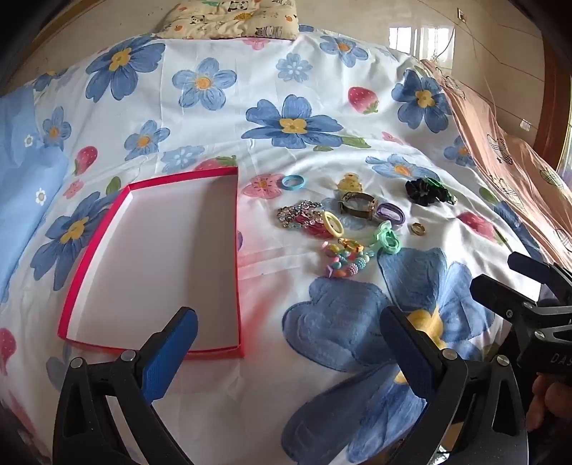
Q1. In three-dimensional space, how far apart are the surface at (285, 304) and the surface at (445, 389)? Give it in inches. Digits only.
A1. 6.5

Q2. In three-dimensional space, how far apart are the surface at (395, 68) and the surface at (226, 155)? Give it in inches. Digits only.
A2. 28.4

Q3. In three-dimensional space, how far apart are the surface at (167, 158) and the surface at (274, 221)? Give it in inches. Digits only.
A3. 14.6

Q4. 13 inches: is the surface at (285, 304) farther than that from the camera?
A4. no

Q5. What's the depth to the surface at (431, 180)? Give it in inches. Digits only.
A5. 15.2

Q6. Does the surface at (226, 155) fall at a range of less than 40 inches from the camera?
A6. yes

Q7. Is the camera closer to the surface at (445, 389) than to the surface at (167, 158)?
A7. yes

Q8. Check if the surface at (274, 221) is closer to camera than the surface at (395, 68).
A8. yes

